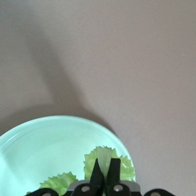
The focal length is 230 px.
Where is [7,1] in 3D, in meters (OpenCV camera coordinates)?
(-0.102, -0.110, 0.265)

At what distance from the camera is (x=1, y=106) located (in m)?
0.285

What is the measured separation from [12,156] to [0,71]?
4.01 inches

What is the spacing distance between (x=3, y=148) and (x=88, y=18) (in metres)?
0.186

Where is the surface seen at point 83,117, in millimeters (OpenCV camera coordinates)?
(-18, 25, 303)

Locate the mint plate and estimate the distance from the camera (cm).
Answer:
(21, 156), 28.7 cm

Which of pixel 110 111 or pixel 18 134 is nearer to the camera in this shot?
pixel 18 134

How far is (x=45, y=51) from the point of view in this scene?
0.923ft

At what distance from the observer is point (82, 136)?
29.5cm

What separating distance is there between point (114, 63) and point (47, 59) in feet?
0.277

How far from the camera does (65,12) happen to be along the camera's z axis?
0.909ft

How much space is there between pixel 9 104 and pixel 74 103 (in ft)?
0.258

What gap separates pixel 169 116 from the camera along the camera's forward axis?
32.5cm

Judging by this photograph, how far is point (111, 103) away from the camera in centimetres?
30.6

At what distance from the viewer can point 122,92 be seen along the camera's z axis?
1.005 feet

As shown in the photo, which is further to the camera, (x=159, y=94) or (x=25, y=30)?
(x=159, y=94)

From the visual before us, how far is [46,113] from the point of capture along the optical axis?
29.5cm

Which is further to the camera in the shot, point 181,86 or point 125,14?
point 181,86
